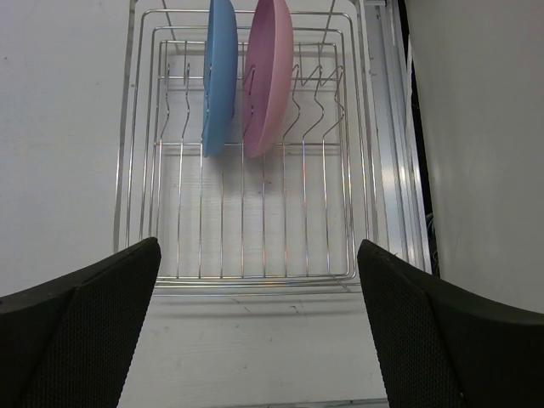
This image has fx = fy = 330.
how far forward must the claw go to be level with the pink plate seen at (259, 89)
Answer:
0.322m
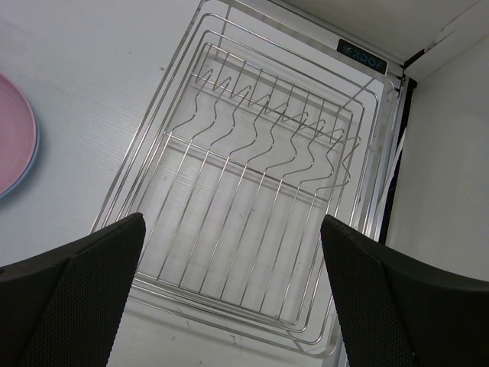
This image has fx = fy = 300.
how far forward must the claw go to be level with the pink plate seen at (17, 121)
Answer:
0.246m
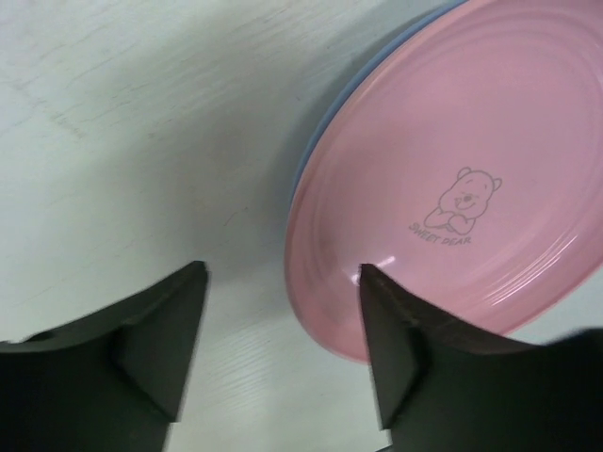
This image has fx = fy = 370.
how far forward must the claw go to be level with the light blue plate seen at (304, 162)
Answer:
0.046m
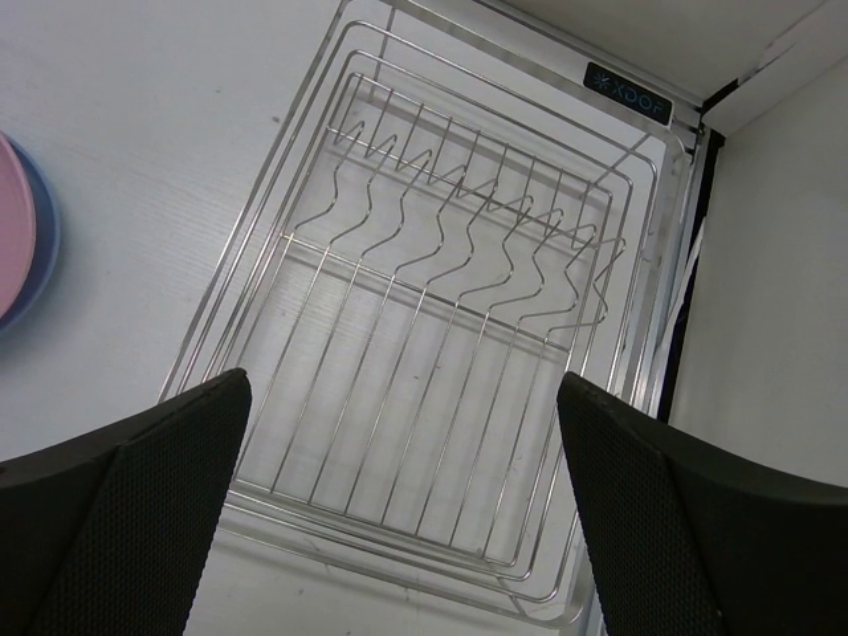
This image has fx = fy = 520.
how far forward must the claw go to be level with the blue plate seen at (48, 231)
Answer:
0.214m
